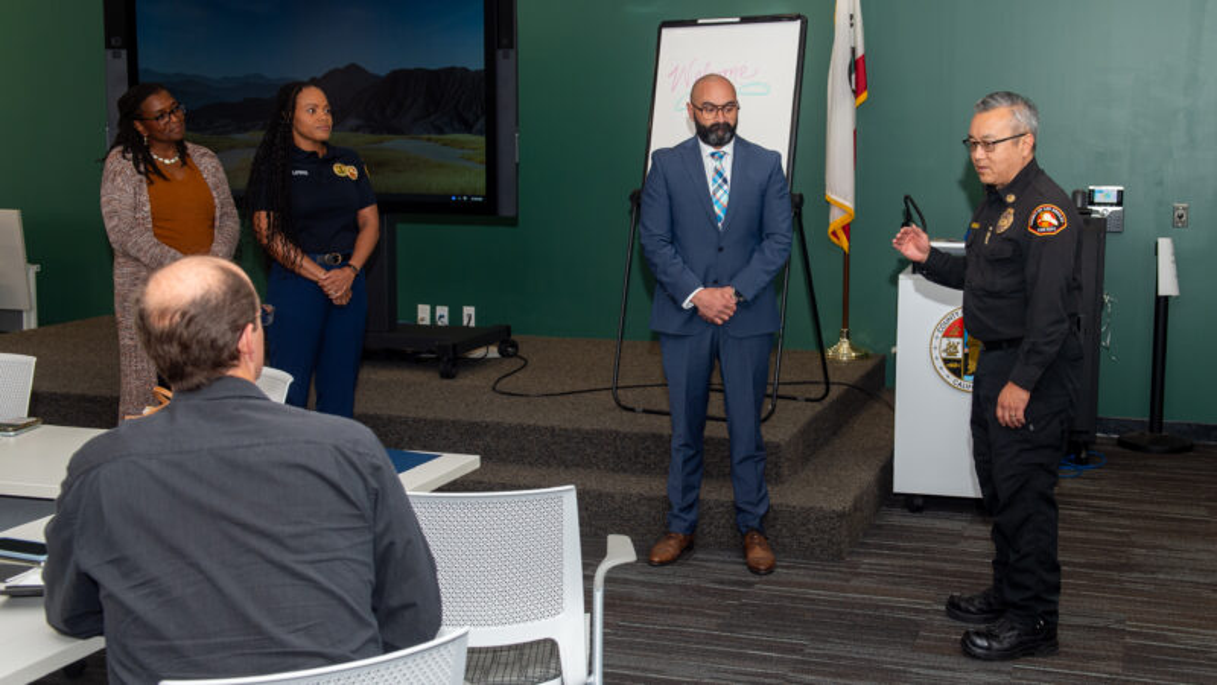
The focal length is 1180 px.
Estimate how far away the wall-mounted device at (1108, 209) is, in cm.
547.7
